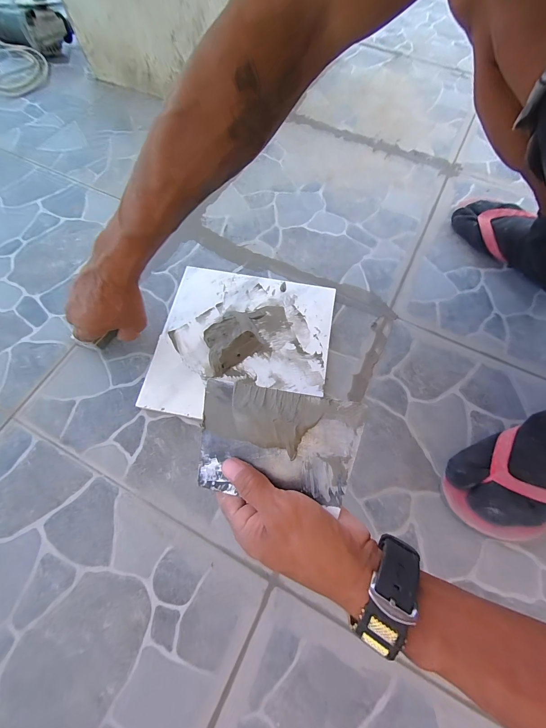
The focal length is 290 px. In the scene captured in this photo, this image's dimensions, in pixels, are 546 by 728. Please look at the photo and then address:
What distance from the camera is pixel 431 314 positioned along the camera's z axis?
18.56 inches

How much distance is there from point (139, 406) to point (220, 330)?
15.3 centimetres

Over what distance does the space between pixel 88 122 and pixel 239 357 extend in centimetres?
68.8

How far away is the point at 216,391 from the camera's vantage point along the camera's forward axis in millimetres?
268

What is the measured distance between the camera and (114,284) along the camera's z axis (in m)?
0.301

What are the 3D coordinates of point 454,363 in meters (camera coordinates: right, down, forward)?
(0.274, 0.000, 0.436)

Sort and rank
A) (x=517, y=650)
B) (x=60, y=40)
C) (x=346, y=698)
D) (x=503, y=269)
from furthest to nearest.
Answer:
(x=60, y=40)
(x=503, y=269)
(x=346, y=698)
(x=517, y=650)

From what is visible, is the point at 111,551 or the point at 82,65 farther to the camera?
the point at 82,65

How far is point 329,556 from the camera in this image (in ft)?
0.629

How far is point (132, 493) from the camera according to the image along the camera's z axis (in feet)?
1.183

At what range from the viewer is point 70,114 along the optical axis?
0.665 m

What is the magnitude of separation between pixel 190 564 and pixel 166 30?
0.910 m

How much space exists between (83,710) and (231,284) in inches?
20.68

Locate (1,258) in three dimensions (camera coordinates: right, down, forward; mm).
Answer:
(-474, -184, 503)

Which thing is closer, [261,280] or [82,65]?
[261,280]

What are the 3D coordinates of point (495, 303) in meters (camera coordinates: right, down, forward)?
(0.369, -0.101, 0.478)

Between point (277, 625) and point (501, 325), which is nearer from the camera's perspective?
point (277, 625)

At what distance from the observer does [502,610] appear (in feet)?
0.613

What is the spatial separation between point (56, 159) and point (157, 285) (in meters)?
0.411

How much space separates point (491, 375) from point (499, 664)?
36.5 centimetres

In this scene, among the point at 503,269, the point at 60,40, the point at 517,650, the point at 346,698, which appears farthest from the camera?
the point at 60,40

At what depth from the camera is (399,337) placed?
45.1 cm

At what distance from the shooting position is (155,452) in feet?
1.252
